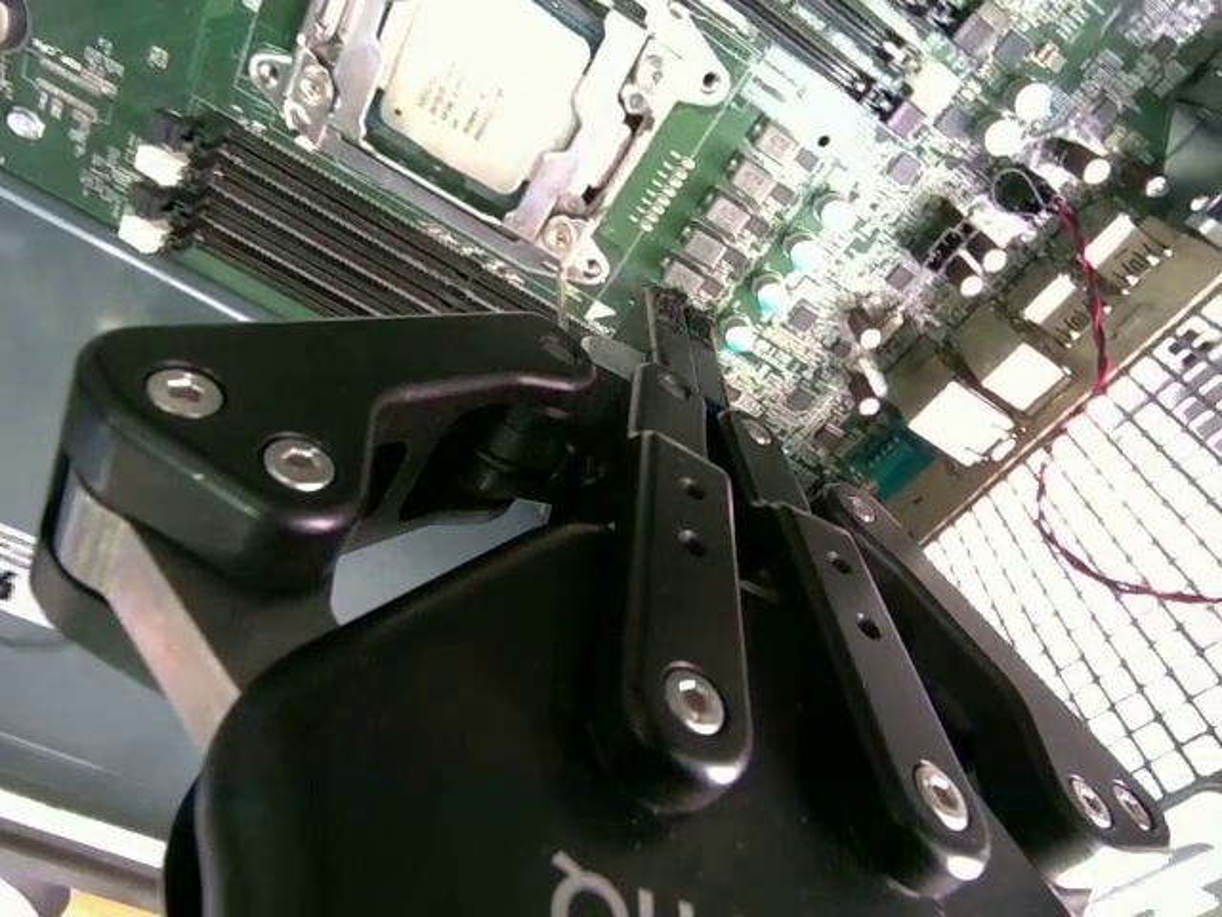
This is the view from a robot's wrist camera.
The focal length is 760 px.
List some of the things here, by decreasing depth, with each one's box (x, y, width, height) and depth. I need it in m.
green motherboard: [0, 0, 1220, 499], 0.195 m
thin red wire: [1035, 199, 187, 407], 0.181 m

